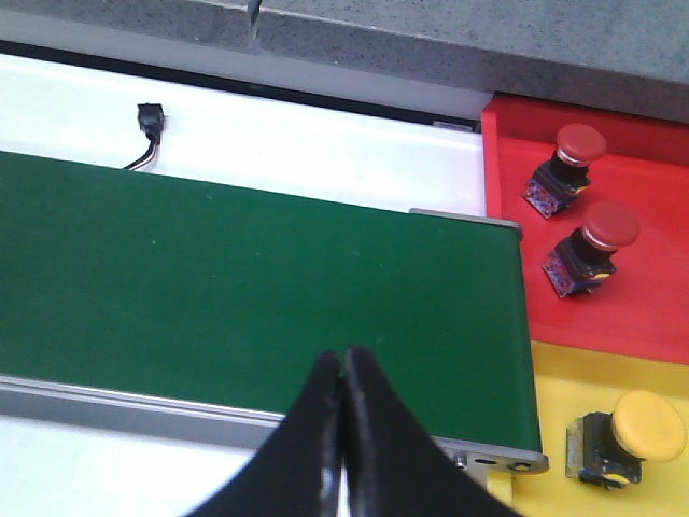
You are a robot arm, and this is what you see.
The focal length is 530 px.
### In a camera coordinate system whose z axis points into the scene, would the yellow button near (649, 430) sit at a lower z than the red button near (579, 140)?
yes

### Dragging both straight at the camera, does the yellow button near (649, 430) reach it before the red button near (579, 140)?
yes

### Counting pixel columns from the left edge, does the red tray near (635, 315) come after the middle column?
yes

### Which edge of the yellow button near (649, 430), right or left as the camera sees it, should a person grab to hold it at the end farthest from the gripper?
right

